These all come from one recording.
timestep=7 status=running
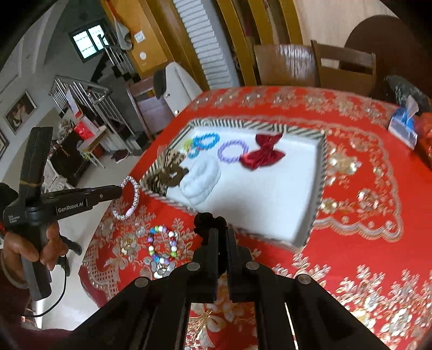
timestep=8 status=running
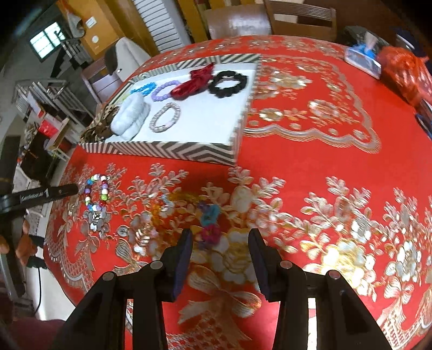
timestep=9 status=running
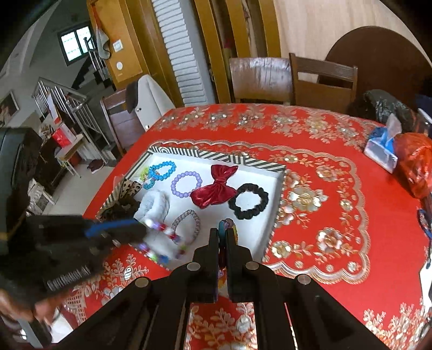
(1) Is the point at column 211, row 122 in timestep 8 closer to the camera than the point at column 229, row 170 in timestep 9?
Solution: Yes.
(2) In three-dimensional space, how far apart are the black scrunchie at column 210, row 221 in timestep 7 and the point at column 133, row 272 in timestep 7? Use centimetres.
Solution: 23
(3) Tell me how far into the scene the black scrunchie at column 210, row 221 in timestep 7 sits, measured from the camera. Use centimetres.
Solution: 13
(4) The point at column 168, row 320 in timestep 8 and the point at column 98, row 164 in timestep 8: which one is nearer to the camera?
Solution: point at column 168, row 320 in timestep 8
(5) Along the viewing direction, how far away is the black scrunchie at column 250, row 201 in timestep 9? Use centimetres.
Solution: 28
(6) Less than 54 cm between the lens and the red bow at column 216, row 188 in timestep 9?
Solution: Yes.
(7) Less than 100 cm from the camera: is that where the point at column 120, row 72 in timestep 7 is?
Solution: No.
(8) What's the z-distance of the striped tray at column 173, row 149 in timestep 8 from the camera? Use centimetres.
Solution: 17
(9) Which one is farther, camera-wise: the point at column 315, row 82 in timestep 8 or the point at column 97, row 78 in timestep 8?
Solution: point at column 97, row 78 in timestep 8
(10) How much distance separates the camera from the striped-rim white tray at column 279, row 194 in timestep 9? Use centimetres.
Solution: 26
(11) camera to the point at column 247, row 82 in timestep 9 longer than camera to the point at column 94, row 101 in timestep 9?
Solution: No.
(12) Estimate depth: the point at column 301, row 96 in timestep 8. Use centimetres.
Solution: 20
